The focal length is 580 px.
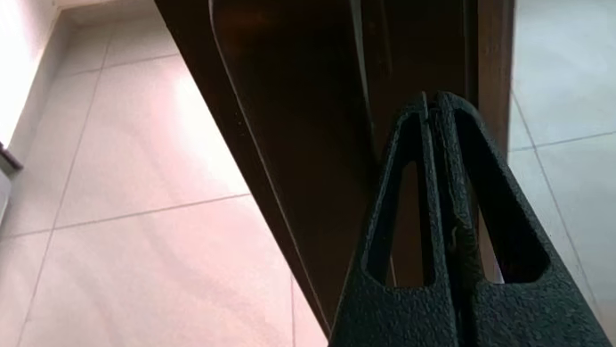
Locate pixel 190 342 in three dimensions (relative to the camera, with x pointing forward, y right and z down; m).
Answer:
(1.233, -0.234, 0.342)

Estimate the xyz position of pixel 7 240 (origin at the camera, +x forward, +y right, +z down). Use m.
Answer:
(1.478, -0.708, 0.155)

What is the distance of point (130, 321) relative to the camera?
4.229 ft

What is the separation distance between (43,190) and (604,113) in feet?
4.59

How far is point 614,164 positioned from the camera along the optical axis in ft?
4.01

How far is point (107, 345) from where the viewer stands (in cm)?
127.2

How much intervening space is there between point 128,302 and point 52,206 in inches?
14.32

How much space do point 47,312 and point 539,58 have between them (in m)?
1.30

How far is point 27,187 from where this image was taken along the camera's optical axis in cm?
155.0

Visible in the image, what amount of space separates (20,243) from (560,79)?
1.37 meters

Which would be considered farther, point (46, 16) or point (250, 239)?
point (46, 16)

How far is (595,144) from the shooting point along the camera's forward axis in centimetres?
125.7

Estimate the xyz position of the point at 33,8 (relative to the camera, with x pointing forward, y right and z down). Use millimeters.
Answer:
(1726, -783, -478)

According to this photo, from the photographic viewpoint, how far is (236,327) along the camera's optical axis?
1.22 m

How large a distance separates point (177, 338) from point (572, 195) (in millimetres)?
894

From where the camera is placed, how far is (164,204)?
1.43 m

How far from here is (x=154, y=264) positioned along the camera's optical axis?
134.9 centimetres

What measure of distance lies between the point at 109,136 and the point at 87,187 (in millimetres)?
152

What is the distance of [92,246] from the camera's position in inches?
55.72
